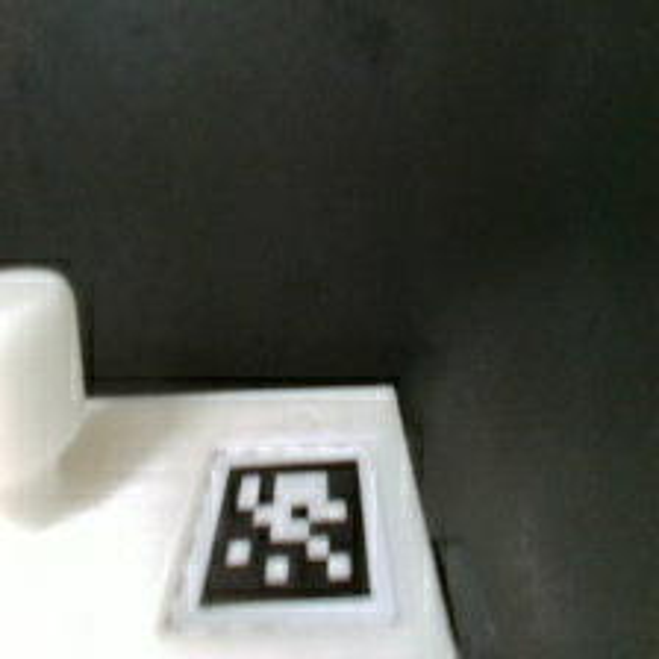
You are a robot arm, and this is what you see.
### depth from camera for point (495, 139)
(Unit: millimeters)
92 mm

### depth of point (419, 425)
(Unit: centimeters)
10.1 cm

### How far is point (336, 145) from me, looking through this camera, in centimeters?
9.2 cm

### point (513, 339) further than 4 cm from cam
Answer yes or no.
yes

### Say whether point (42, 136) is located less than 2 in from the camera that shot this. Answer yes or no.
no

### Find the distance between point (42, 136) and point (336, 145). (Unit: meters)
0.057 m

